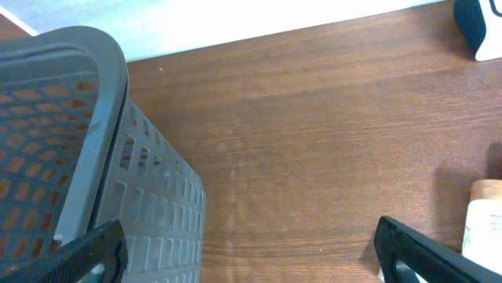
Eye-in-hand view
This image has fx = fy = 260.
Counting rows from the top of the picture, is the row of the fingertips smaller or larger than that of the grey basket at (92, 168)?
The row number is larger for the fingertips.
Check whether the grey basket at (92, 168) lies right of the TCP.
No
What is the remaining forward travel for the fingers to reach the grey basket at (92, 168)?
Around 0.047 meters to go.
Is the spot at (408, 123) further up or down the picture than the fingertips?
The spot at (408, 123) is further up in the picture.
